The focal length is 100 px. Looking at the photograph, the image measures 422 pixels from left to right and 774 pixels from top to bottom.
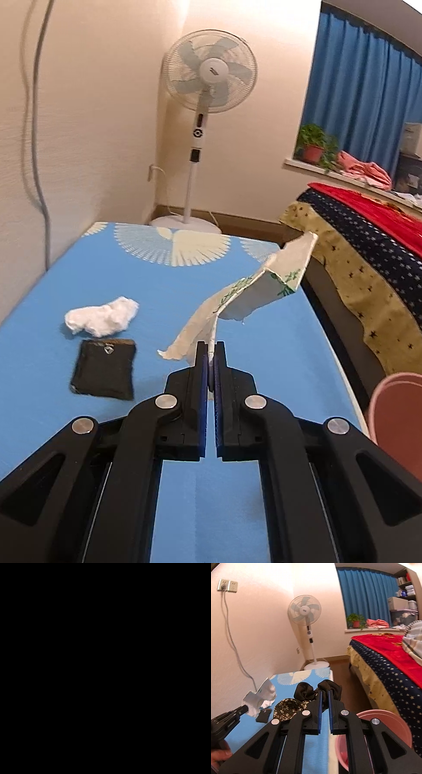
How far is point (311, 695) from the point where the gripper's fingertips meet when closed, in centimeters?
2.1

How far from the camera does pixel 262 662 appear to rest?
2.138ft

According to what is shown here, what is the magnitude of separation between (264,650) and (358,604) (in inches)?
83.57

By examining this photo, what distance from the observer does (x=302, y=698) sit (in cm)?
13.5

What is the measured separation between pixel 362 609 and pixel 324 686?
2.373m

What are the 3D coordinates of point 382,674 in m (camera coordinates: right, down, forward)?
(0.293, 0.028, 0.373)

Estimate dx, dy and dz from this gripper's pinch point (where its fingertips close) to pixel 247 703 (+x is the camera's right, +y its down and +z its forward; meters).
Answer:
(-0.202, 0.056, 0.085)

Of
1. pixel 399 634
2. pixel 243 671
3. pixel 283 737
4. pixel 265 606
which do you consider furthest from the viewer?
pixel 399 634

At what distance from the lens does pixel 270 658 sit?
751mm

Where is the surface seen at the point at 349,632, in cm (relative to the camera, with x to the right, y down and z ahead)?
(53.3, -59.2, 149.5)

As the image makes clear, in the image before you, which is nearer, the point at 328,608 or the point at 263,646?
the point at 263,646

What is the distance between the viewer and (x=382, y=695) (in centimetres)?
36.6

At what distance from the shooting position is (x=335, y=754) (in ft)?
0.624

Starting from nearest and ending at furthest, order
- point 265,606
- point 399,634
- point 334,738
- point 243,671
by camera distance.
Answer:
point 334,738 → point 243,671 → point 265,606 → point 399,634

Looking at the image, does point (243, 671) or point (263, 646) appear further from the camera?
point (263, 646)

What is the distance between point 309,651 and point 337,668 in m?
0.558

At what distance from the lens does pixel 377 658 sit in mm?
438

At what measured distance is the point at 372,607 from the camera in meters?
1.698

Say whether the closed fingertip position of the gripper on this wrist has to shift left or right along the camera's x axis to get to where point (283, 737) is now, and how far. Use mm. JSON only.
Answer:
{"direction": "left", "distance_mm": 40}

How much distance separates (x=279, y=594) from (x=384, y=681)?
128.5cm

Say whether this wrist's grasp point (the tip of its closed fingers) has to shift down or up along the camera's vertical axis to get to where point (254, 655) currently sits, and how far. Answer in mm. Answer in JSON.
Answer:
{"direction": "up", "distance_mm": 121}

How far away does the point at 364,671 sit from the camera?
0.632 metres

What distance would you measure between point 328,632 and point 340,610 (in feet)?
1.353

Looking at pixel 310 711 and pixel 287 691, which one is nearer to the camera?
pixel 310 711

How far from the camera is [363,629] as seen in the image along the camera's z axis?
1434 millimetres

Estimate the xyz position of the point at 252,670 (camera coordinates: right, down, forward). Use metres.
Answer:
(-0.405, 0.008, 0.530)

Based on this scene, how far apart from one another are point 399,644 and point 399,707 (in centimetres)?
54.9
